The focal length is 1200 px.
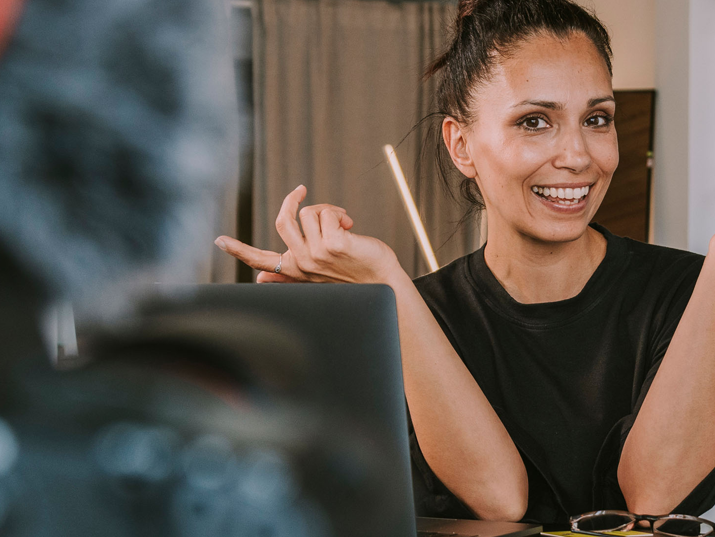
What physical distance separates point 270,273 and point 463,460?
42 cm

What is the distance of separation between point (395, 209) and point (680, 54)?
6.69 feet

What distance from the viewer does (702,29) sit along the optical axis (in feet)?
10.3

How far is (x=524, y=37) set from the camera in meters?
1.62

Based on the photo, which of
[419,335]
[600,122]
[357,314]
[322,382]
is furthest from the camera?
[600,122]

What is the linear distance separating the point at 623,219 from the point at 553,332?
1.97 metres

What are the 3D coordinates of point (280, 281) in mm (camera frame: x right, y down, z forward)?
(-66, 11, 1003)

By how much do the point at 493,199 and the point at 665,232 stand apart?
1.66 m

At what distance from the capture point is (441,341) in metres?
1.43

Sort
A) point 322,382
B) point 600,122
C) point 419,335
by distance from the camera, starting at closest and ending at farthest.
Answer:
1. point 322,382
2. point 419,335
3. point 600,122

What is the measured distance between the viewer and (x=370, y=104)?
510cm

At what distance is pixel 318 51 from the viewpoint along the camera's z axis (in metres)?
5.02

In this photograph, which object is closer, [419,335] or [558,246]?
[419,335]

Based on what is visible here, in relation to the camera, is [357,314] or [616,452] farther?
[616,452]

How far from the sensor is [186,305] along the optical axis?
0.71 ft

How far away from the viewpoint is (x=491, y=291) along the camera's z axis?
172 centimetres

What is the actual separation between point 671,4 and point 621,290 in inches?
68.9

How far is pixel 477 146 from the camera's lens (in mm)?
1692

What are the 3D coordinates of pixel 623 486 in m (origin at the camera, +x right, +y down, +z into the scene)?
(0.33, 0.27, 1.56)

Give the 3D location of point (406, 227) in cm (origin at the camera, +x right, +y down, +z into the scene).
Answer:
(19, -17, 501)

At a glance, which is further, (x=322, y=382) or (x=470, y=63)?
(x=470, y=63)

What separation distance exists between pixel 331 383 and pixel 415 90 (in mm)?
4422

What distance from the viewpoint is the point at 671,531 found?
1.35 metres
